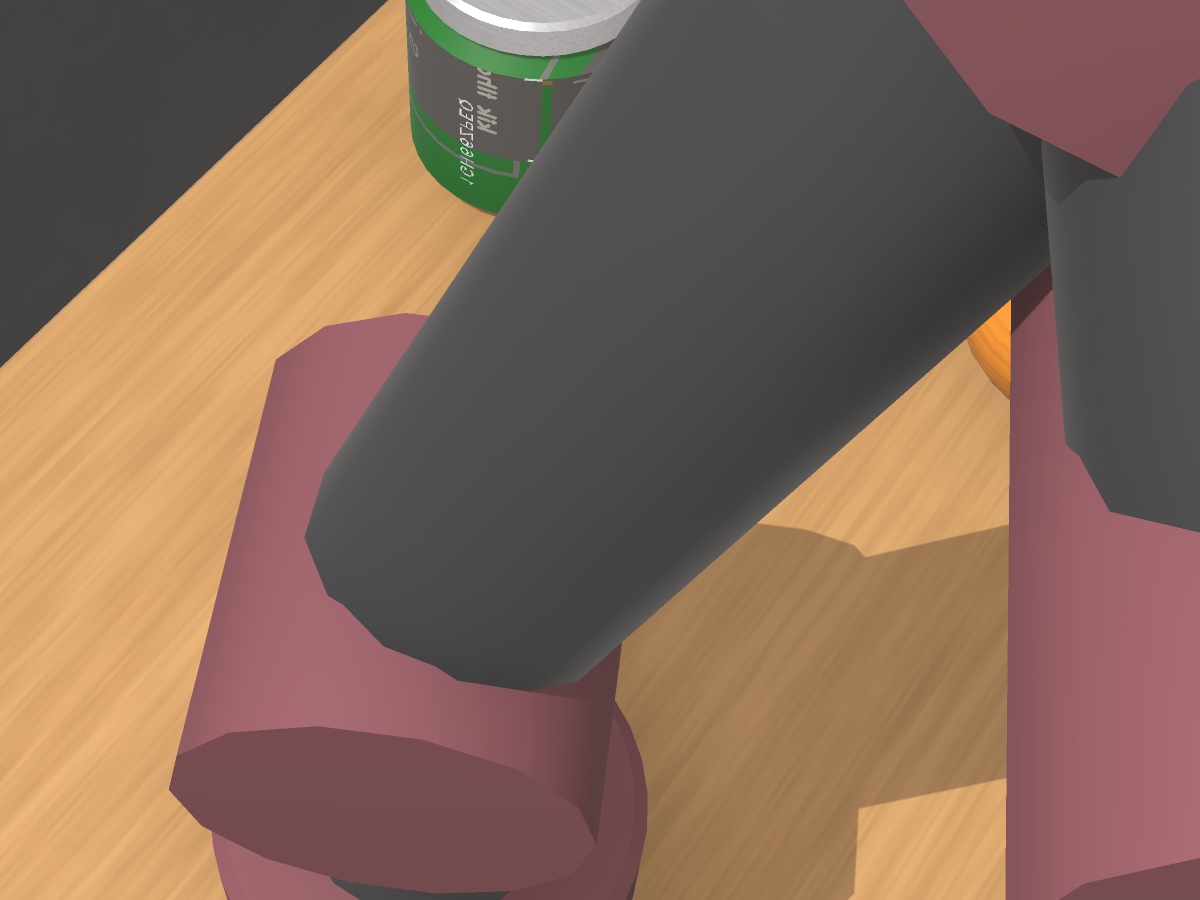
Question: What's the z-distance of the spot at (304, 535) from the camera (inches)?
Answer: 16.3 inches

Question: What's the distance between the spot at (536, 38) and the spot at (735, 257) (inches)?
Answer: 14.4 inches

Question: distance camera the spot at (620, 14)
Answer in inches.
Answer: 24.6 inches

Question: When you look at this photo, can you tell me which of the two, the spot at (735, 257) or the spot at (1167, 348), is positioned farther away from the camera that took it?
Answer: the spot at (735, 257)

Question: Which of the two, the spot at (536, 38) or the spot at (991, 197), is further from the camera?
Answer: the spot at (536, 38)

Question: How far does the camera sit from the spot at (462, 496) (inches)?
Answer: 13.7 inches

